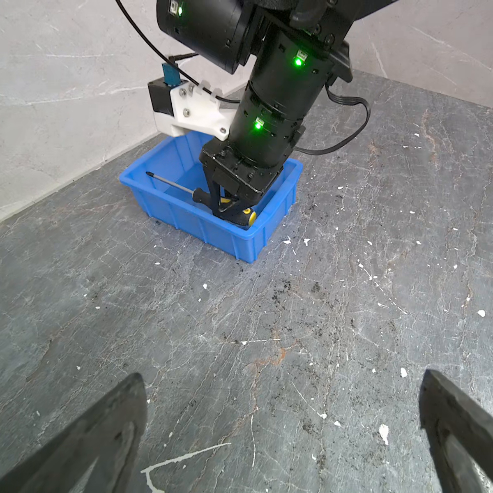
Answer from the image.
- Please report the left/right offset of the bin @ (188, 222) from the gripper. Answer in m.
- Left 0.113 m.
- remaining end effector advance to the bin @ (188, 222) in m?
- 0.252 m.
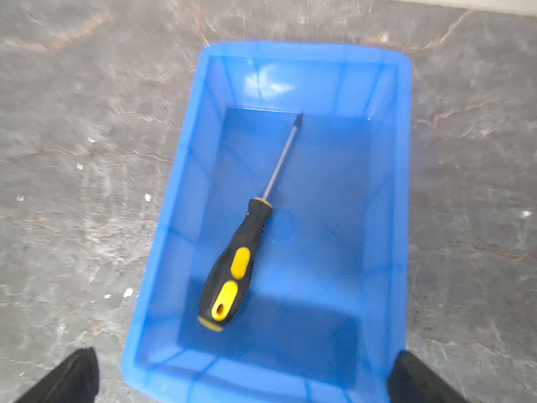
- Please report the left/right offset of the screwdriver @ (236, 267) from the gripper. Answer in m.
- Left 0.005 m.
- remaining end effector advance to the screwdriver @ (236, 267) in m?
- 0.090 m.
